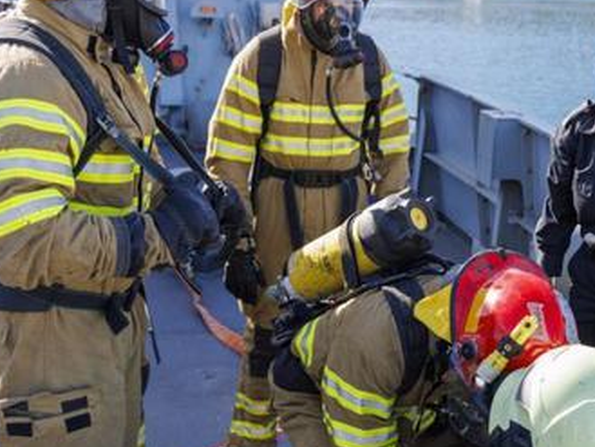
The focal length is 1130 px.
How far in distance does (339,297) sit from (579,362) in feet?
3.24

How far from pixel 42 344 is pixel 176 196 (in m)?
0.44

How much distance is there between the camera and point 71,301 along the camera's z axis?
8.19 ft

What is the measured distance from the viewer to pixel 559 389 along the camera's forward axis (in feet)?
6.44

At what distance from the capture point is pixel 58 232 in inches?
88.0

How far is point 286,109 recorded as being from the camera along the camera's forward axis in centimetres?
365

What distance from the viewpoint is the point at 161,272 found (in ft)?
20.2

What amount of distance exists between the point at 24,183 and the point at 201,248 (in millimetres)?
558

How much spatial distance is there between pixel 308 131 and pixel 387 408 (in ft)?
4.39

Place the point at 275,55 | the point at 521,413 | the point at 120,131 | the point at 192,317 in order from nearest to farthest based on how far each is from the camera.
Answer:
the point at 521,413
the point at 120,131
the point at 275,55
the point at 192,317

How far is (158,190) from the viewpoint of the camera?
277 centimetres

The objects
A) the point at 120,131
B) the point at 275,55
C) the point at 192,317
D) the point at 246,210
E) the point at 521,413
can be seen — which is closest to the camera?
the point at 521,413

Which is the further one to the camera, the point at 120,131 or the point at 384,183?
the point at 384,183

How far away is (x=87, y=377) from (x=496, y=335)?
90 cm

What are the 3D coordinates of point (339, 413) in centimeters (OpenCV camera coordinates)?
(10, 44, 258)

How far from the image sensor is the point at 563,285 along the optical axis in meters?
4.19

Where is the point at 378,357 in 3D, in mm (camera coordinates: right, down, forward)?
(183, 302, 2540)

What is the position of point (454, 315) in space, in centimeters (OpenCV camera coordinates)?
(35, 20, 248)

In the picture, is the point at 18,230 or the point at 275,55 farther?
the point at 275,55

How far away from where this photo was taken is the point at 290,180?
3723 mm

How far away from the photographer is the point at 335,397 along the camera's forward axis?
2.58 metres

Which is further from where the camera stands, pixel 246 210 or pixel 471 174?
pixel 471 174

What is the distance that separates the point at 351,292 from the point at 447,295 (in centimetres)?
37
